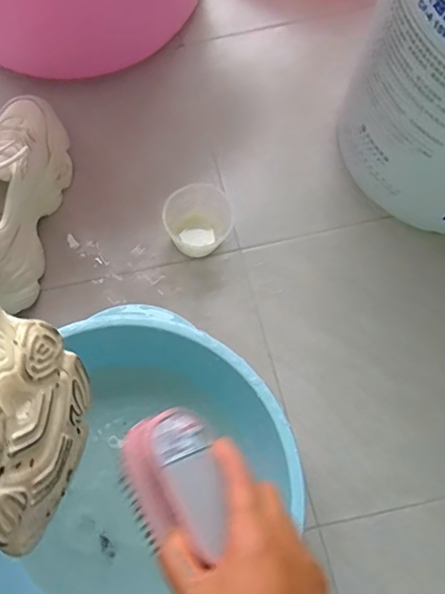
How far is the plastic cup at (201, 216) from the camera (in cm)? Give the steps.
Endpoints: (197, 183), (197, 258)
True size ≈ 8.5 cm
Size in pixels = 258 − 183 = 75 px
Focal length ≈ 520 px
Depth = focal length × true size ÷ size in pixels = 520 × 8.5 ÷ 75 = 58.9 cm
